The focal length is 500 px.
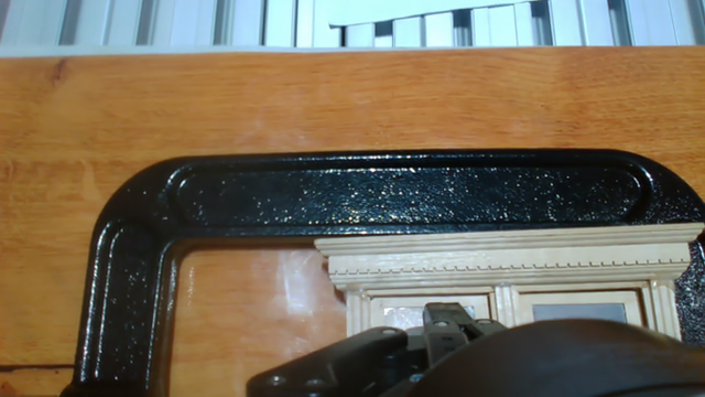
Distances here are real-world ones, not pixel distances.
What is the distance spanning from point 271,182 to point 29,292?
0.430 feet

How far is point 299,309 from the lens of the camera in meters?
0.242

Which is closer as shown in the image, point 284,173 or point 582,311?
point 582,311

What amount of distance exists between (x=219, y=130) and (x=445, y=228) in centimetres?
13.1

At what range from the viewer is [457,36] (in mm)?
287

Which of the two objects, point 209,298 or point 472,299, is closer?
point 472,299

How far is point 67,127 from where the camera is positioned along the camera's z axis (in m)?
0.271

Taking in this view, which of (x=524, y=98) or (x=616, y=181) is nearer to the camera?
(x=616, y=181)

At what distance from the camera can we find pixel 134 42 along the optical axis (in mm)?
288

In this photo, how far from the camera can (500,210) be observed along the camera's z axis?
0.240 meters

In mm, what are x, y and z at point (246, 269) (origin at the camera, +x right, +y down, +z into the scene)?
(-56, 34, 248)

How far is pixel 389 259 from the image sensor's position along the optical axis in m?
0.217

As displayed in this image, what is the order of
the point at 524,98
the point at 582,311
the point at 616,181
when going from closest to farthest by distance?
the point at 582,311 → the point at 616,181 → the point at 524,98

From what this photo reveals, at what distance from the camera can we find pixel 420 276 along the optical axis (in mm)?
218

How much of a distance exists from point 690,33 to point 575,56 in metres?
0.071

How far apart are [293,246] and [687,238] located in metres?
0.176

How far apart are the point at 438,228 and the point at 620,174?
94mm

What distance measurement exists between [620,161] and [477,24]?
11.0 cm

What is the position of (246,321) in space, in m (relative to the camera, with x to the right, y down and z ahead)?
(-0.055, 0.058, 0.241)

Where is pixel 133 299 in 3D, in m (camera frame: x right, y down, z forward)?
(-0.104, 0.046, 0.231)

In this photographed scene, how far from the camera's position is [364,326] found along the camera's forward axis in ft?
0.706

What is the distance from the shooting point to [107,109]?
10.78 inches

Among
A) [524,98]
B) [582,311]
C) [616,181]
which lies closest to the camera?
[582,311]
